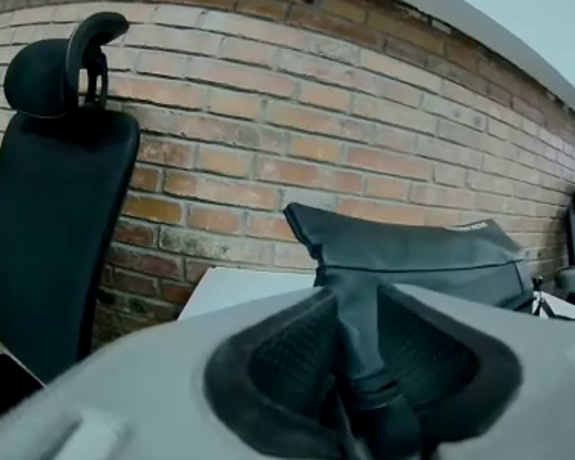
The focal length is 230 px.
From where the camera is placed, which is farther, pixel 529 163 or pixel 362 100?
pixel 529 163

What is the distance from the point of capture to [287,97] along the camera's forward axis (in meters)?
0.432

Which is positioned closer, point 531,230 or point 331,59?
point 331,59

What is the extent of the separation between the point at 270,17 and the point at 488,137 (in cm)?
66.8

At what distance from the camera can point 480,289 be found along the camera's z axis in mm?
170

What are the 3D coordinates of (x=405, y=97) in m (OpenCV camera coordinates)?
(0.265, -0.309, 0.431)

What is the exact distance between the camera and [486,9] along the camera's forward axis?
23.8cm

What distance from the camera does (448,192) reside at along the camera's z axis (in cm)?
49.8

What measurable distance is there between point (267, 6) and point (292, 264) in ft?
1.880

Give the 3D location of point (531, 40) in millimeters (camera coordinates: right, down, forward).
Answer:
(610, -483, 246)

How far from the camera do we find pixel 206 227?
0.499 metres

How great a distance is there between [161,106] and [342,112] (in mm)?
380

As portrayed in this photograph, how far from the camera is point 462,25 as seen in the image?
31.6 cm

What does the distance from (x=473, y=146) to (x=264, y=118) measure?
55.5 cm

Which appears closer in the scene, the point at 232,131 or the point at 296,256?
the point at 232,131

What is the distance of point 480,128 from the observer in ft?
1.480

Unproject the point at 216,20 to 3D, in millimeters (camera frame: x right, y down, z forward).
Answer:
(-184, -423, 382)

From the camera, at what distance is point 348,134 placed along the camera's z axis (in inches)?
17.88

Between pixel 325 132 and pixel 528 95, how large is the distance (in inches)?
30.07

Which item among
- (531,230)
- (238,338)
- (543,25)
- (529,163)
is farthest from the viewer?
(531,230)

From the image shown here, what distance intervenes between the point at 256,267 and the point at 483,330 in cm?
48.5

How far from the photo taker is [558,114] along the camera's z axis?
16.92 inches

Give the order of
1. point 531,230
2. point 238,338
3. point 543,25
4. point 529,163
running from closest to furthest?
point 238,338
point 543,25
point 529,163
point 531,230
